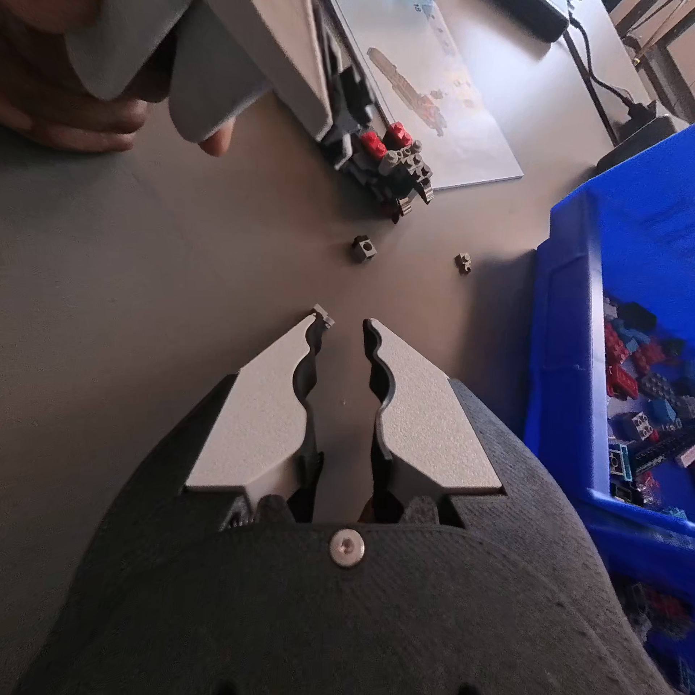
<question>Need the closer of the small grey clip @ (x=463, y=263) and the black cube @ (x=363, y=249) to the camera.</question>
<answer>black cube</answer>
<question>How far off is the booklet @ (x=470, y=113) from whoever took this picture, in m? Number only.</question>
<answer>0.259</answer>
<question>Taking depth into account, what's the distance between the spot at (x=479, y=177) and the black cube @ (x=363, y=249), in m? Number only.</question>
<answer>0.141</answer>
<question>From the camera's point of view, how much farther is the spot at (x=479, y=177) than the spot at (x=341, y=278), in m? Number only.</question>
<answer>0.069</answer>
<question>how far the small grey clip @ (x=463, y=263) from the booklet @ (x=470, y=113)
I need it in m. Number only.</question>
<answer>0.159</answer>
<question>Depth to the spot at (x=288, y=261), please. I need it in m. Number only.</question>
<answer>0.162</answer>
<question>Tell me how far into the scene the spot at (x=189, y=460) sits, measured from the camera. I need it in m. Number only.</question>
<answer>0.068</answer>
